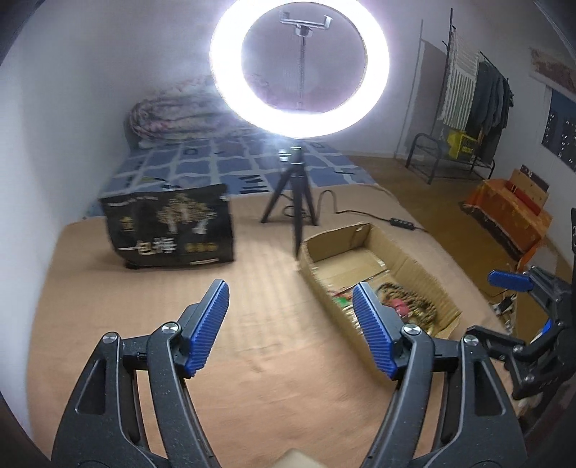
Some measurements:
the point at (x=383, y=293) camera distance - 35.5 centimetres
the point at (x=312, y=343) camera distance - 28.7 centimetres
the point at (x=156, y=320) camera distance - 28.1 centimetres
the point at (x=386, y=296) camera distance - 34.7 centimetres
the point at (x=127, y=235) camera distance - 31.4 centimetres
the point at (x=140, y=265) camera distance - 34.8 centimetres
